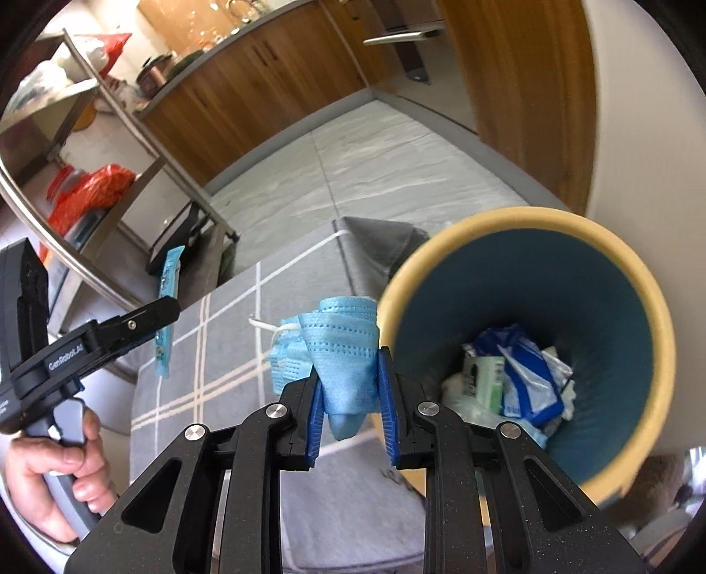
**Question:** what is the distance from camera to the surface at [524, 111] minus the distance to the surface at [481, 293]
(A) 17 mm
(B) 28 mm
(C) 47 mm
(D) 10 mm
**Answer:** (C) 47 mm

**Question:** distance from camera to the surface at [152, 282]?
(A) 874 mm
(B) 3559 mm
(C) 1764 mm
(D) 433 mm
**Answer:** (A) 874 mm

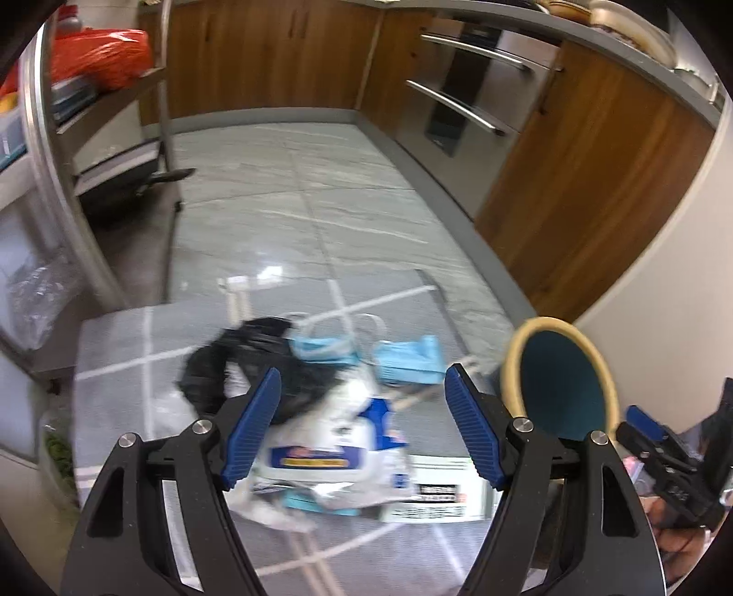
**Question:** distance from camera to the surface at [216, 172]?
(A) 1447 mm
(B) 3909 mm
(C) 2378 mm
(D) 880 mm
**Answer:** (D) 880 mm

